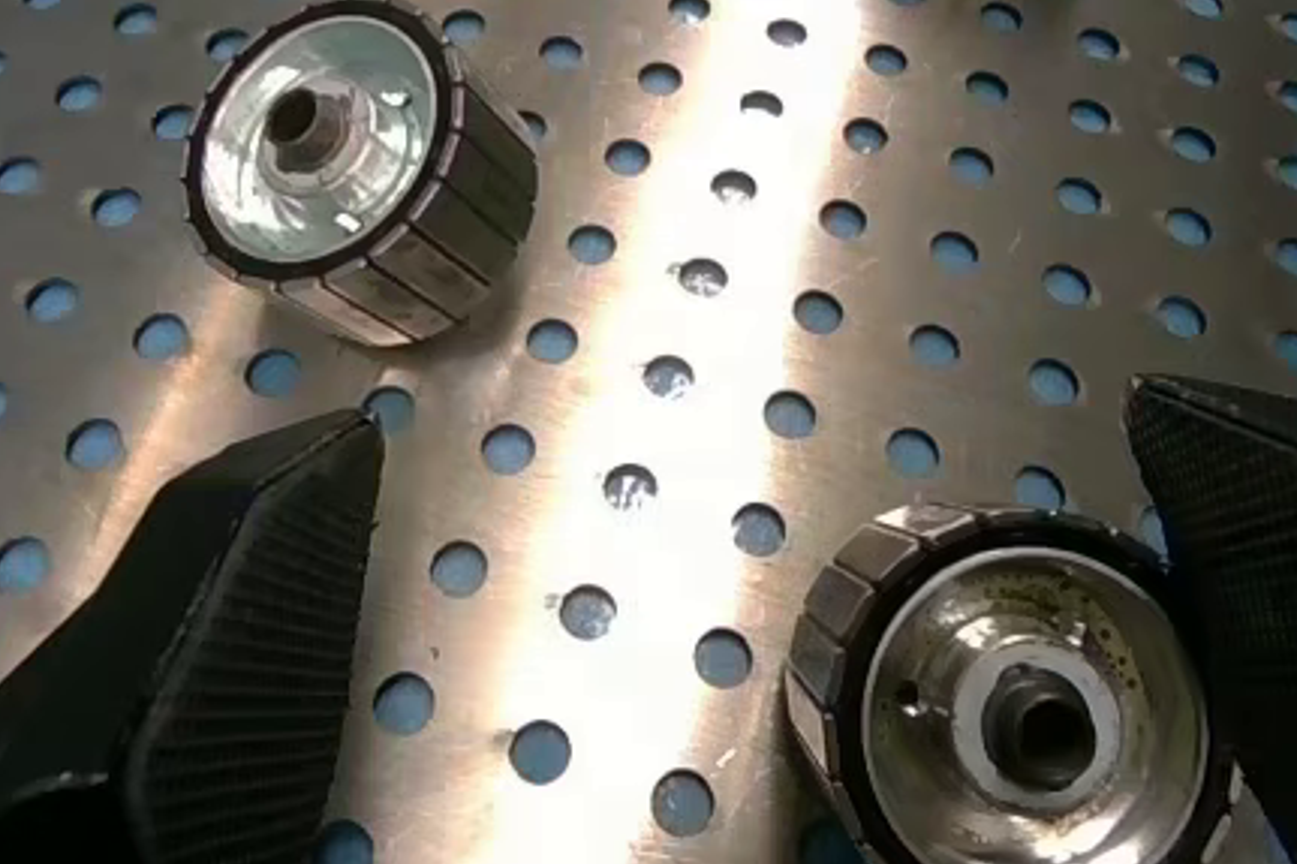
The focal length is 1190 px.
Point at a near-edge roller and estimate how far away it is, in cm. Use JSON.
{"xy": [1015, 724], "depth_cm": 9.3}
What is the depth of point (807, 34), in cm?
17.2
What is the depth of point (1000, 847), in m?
0.094
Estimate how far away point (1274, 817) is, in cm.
8.4
